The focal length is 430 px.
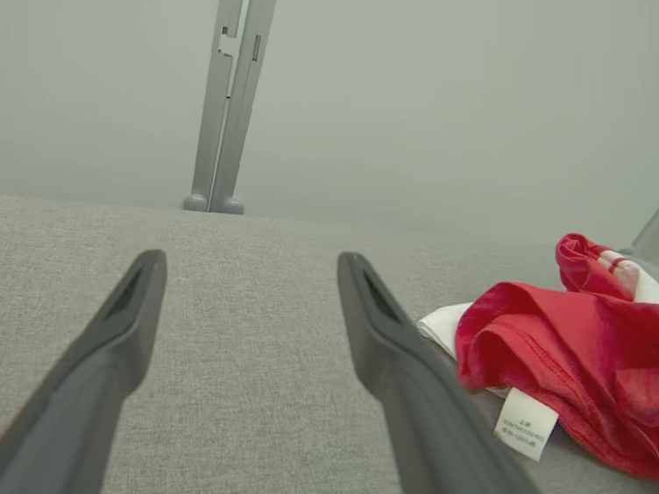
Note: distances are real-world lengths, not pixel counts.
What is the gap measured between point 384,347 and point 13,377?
0.670ft

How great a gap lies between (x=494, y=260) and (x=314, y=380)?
30.6 centimetres

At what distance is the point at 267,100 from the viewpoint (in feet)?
2.141

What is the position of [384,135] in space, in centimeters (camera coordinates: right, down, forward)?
(8.8, -18.8, 75.4)

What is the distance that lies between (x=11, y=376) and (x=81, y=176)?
50.8cm

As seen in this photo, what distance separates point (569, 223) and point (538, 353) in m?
0.844

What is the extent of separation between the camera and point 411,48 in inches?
26.99

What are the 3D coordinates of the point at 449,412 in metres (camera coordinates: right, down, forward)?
(0.018, 0.026, 0.071)

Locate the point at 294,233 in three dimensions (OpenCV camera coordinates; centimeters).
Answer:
(-3.5, -1.3, 41.9)

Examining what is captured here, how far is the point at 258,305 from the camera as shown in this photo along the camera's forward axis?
0.975ft

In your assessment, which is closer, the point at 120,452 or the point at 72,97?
the point at 120,452

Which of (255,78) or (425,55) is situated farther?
(425,55)

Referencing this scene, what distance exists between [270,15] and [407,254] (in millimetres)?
391

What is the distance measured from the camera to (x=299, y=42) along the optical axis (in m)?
0.623

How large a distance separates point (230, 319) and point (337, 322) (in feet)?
0.253

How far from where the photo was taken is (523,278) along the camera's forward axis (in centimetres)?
47.6

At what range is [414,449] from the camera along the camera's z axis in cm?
7.0

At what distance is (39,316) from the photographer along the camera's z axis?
0.735 ft

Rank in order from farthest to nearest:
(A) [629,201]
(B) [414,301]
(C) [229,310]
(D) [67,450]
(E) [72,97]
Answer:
(A) [629,201] → (E) [72,97] → (B) [414,301] → (C) [229,310] → (D) [67,450]

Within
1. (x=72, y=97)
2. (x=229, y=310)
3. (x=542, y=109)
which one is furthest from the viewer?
(x=542, y=109)

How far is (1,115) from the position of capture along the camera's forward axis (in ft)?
1.706

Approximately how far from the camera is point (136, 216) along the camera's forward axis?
1.178 feet

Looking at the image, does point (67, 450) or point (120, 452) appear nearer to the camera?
point (67, 450)
